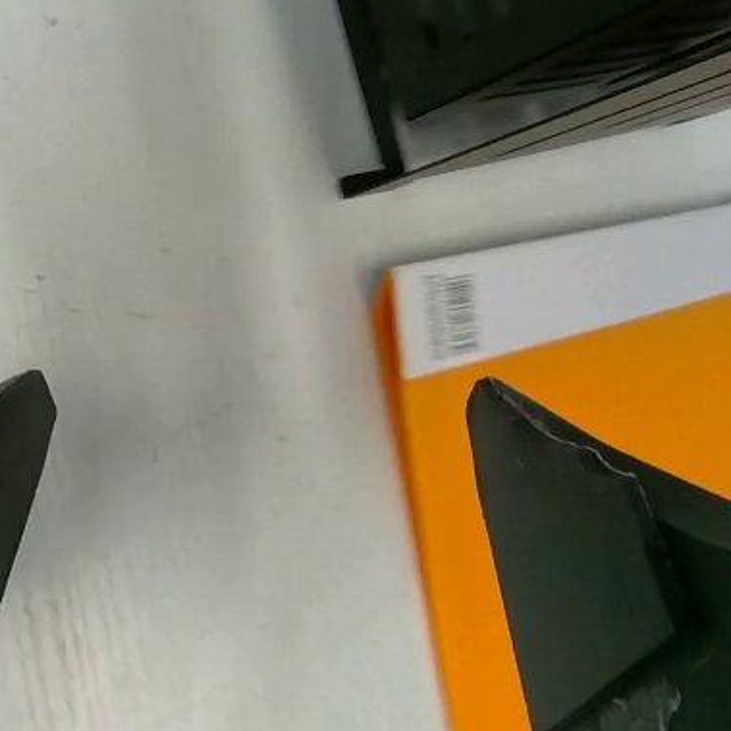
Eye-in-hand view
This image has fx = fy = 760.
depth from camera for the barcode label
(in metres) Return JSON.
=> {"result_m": 0.235}
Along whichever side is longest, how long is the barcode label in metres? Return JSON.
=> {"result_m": 0.025}
